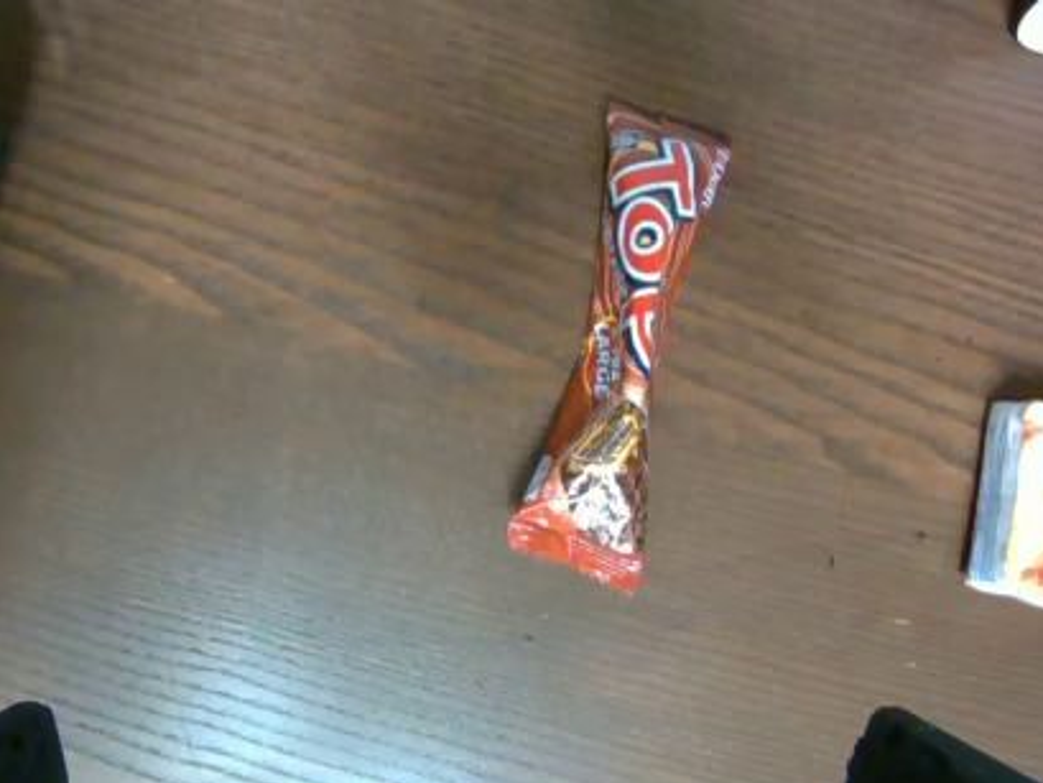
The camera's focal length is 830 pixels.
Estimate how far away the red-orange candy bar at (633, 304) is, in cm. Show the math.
True size ≈ 17.1 cm
Edge pixels: (571, 564), (677, 123)
Size in the image = √((677 - 571)² + (564 - 123)²) = 454 px
Distance from the camera = focal length × true size / size in the image = 830 × 17.1 / 454 = 31.3 cm
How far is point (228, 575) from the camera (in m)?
0.322
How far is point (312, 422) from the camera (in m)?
0.322
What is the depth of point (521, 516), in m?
0.305
